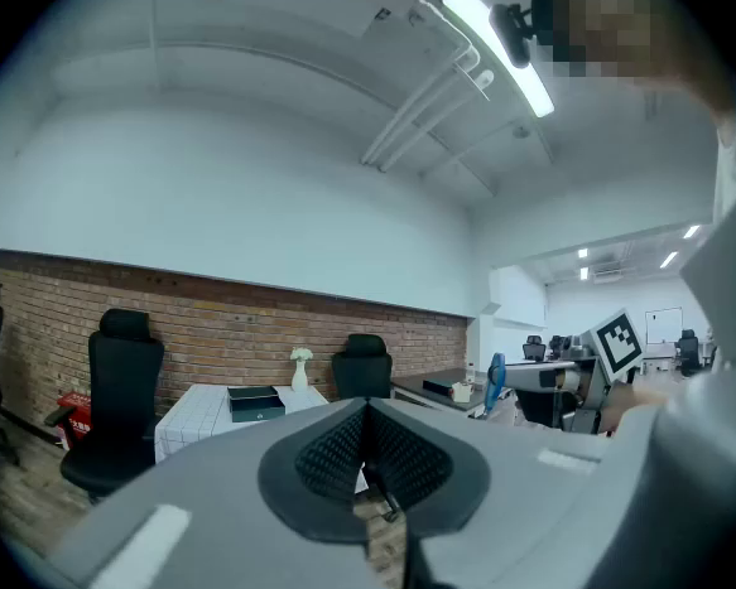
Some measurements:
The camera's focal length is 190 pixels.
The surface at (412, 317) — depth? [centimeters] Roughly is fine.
189 centimeters.

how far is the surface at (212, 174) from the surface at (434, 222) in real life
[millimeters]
2175 millimeters.

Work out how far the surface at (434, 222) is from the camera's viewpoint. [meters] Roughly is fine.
2.13 meters.

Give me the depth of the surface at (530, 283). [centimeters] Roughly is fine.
419 centimeters.

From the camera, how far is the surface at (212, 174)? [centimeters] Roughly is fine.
96 centimeters.

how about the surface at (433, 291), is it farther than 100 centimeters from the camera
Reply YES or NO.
YES.

